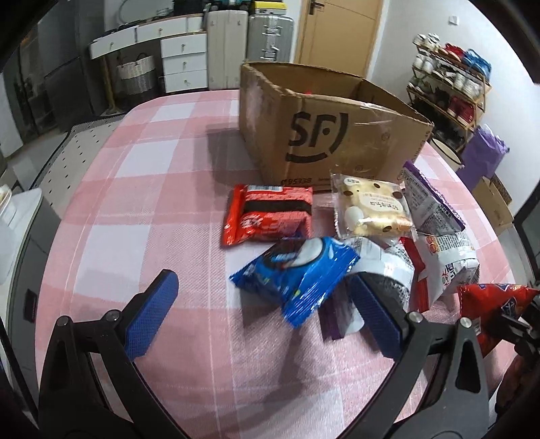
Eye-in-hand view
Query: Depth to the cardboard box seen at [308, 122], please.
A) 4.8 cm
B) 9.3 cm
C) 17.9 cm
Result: C) 17.9 cm
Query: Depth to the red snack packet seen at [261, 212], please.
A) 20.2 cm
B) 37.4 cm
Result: A) 20.2 cm
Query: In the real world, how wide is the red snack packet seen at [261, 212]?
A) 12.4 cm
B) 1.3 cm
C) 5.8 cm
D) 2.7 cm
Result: C) 5.8 cm
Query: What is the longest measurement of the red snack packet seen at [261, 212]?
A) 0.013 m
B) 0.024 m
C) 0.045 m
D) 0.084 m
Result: D) 0.084 m
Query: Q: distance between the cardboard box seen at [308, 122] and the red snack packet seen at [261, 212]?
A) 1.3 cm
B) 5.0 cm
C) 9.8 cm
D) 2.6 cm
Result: C) 9.8 cm
